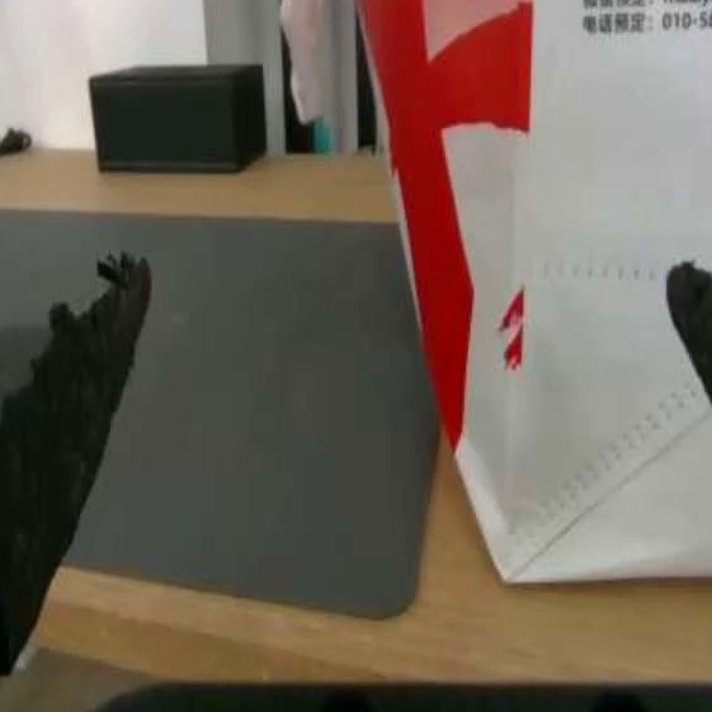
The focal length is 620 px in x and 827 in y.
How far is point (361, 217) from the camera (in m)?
0.659
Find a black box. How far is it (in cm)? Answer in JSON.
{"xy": [196, 117], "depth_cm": 78.2}
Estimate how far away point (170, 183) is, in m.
0.785
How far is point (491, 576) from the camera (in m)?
0.265
